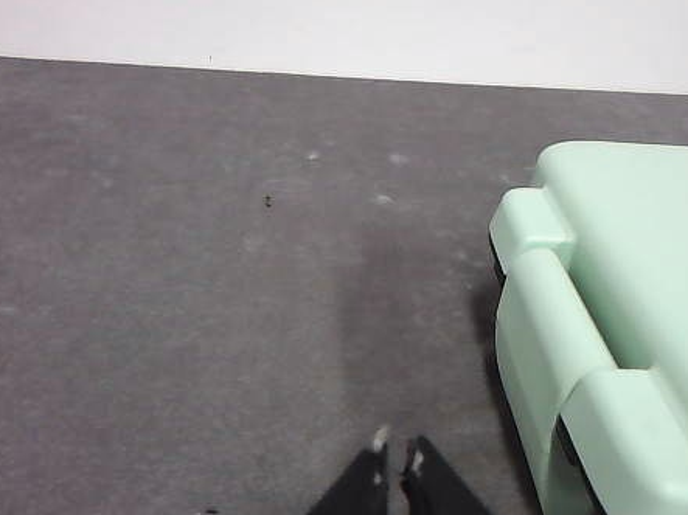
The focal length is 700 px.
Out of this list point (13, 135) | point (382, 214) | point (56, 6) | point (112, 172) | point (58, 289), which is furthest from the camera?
point (56, 6)

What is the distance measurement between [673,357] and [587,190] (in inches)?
4.21

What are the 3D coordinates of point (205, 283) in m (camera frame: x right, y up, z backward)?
(-0.072, -0.014, -0.378)

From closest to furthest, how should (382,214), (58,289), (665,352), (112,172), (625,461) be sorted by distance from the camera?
1. (625,461)
2. (665,352)
3. (58,289)
4. (382,214)
5. (112,172)

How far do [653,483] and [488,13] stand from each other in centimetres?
58.8

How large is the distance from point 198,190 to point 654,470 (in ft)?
1.18

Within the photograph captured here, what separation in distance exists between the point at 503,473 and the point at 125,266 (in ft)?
0.75

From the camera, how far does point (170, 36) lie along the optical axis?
68.1 centimetres

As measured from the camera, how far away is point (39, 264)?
386mm

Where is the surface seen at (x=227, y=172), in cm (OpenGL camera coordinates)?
(-8.0, 5.8, -49.9)

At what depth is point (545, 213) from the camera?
11.48 inches

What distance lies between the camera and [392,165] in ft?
1.72

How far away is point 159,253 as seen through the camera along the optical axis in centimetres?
40.1

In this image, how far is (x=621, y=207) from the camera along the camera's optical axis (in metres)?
0.28

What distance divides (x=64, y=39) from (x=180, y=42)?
0.337ft

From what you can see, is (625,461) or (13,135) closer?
(625,461)

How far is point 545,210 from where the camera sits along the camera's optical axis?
0.965ft

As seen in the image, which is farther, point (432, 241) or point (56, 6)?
point (56, 6)

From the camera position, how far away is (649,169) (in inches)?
12.38

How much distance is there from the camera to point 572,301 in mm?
241

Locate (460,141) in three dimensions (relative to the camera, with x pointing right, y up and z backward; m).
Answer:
(0.094, 0.094, -0.571)

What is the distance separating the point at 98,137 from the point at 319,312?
273 mm
